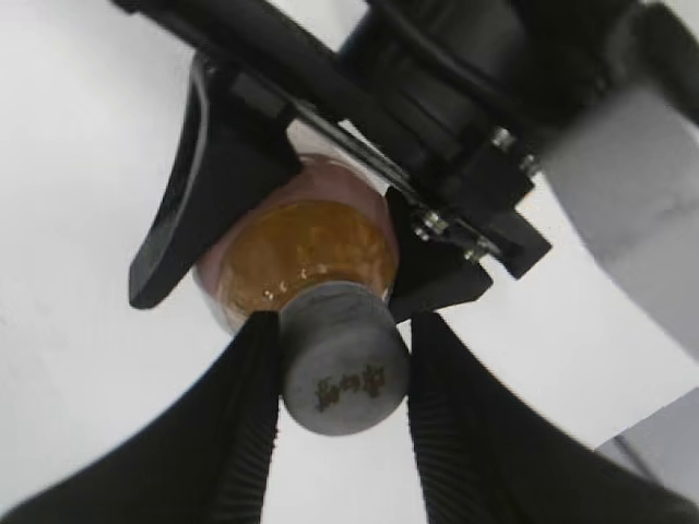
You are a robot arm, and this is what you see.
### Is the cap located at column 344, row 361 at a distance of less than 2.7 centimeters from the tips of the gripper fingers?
Yes.

